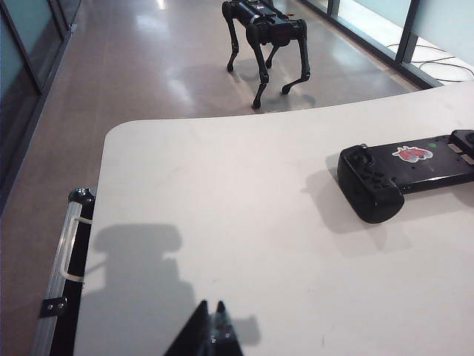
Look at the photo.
Straight-line distance, gripper fingertips to the pinkish logo at (412, 153)?
A) 21.9 centimeters
B) 42.7 centimeters
-> B
